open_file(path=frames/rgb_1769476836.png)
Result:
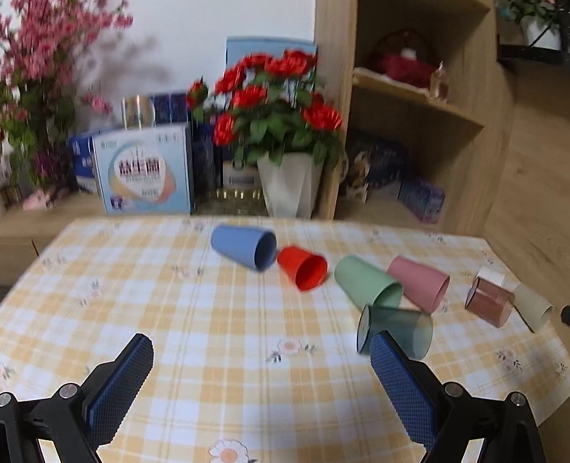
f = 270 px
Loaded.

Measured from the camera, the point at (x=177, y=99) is 65.6 centimeters away.
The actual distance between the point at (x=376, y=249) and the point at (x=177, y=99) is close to 65.6 centimeters.
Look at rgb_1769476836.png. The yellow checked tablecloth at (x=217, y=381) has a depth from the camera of 27.3 centimeters.
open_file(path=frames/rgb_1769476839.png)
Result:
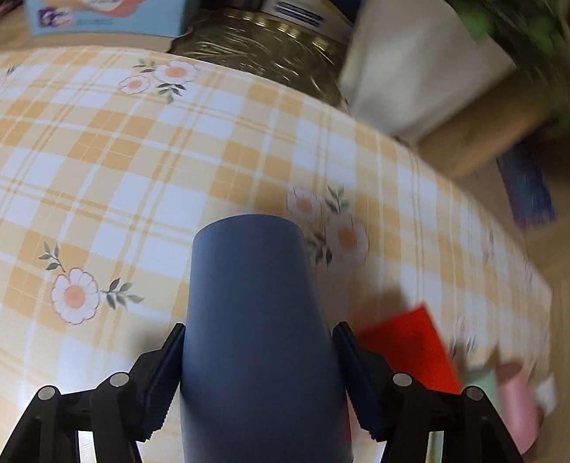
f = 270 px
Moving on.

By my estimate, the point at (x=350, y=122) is 24.9 centimeters from the camera.
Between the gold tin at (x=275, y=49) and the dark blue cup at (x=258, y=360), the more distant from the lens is the gold tin.
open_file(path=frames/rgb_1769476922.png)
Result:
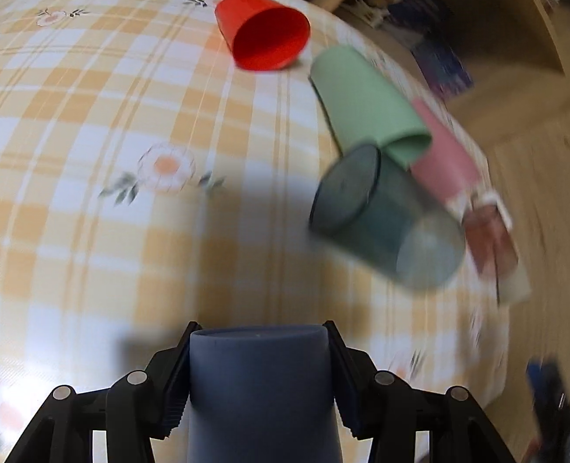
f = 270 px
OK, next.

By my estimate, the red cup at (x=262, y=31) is 17.8 centimeters from the camera.
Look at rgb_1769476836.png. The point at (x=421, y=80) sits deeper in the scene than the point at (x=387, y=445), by 44.4 centimeters.
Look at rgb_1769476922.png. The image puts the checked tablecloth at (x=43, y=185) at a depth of 9.7 centimeters.
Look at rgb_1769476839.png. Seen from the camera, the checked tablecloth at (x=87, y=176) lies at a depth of 13.5 centimeters.
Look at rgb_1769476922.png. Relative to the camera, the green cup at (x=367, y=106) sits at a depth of 17.0 centimeters.
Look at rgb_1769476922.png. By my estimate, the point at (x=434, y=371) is 21.4 centimeters from the camera.
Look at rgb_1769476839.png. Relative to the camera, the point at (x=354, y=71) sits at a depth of 25.3 centimeters.
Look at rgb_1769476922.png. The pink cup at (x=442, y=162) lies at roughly 22.3 centimeters from the camera.
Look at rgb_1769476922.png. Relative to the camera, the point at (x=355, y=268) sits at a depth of 18.6 centimeters.
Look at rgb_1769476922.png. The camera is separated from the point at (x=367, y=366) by 8.0 centimeters.
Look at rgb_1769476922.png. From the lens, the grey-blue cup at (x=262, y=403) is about 6.6 centimeters away.
